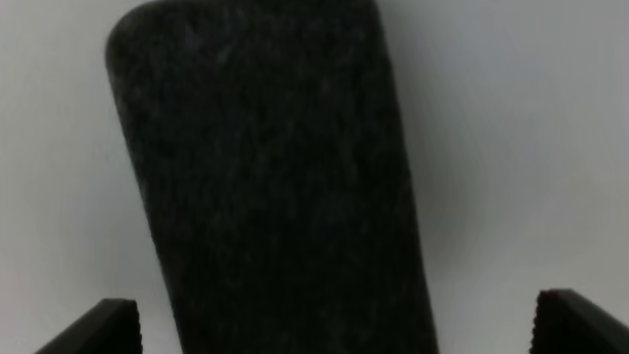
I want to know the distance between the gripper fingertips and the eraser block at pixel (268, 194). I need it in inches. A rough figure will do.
1 inch
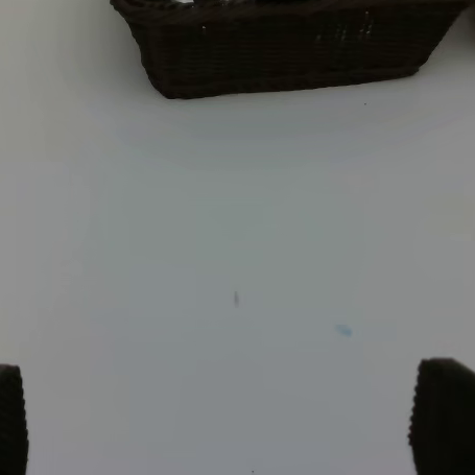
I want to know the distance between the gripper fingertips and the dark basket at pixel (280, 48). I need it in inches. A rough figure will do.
15 inches
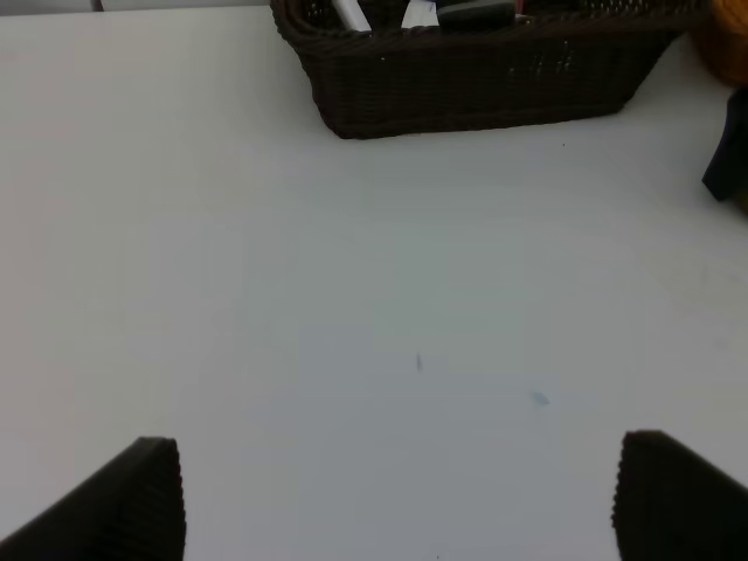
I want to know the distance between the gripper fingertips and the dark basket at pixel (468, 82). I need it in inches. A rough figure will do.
13 inches
